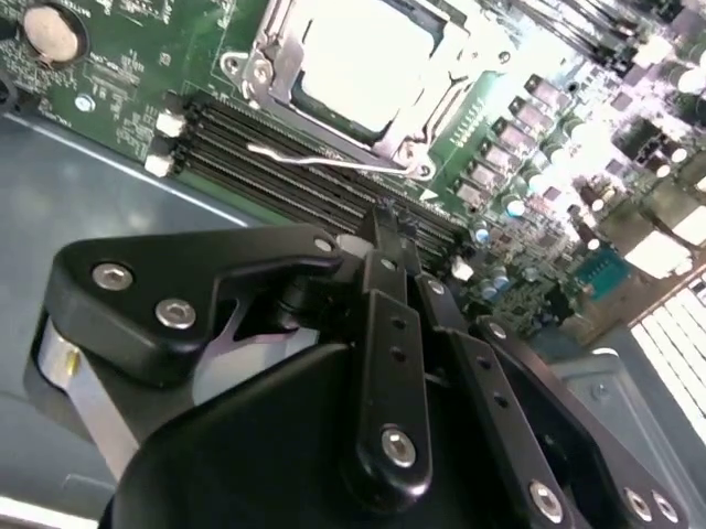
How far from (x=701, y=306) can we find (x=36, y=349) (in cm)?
22.4

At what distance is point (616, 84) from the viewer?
0.574 feet

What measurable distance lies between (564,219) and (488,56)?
0.292ft

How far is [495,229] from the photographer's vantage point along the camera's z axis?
216mm

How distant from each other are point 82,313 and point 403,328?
0.191 feet

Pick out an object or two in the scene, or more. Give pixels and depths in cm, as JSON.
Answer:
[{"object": "thin silver locking lever", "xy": [321, 162], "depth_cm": 20.0}, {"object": "cpu cover", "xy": [267, 61], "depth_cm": 17.1}]

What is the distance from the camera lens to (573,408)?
9.7 centimetres

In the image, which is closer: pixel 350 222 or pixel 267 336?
pixel 267 336

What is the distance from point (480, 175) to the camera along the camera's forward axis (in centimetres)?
19.5

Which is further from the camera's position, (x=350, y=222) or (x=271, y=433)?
(x=350, y=222)

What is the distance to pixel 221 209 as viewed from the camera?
0.212 metres

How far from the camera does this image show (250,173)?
0.204m

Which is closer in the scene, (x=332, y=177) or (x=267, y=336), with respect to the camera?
(x=267, y=336)

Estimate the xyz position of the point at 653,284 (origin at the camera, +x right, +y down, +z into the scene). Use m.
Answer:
(0.140, 0.010, 0.200)

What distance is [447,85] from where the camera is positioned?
17.4cm

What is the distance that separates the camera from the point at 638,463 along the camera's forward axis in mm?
88

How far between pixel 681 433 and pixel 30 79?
301 millimetres

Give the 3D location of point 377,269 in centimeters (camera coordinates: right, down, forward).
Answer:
(0.7, 0.2, 11.3)
